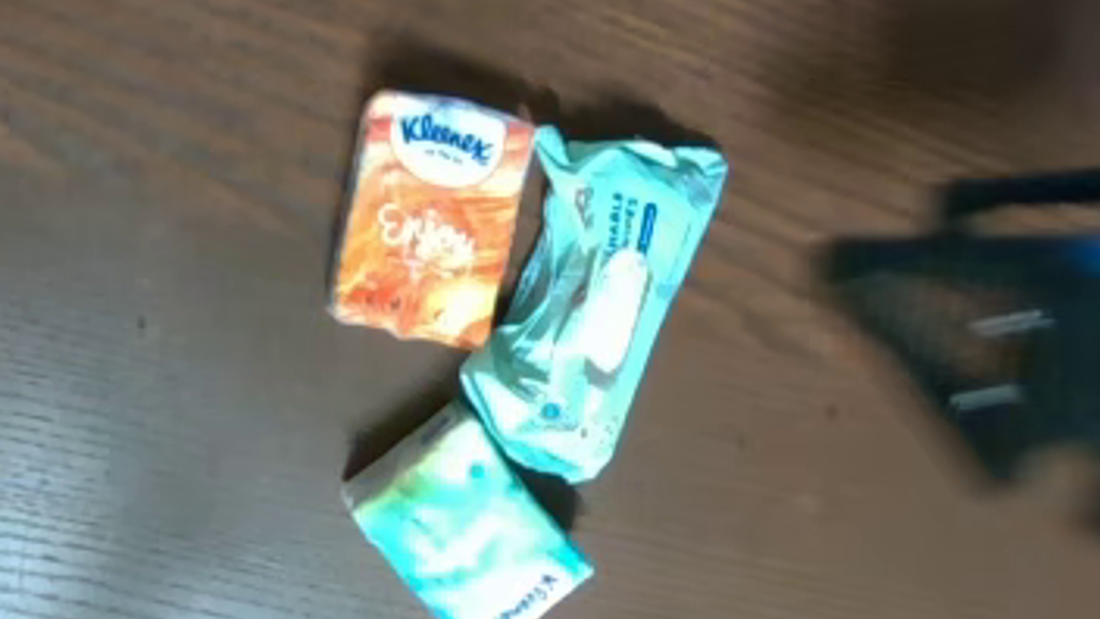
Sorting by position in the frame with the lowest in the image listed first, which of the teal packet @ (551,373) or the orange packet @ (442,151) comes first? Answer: the teal packet
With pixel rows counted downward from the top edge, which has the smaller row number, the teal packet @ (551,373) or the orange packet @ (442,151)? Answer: the orange packet
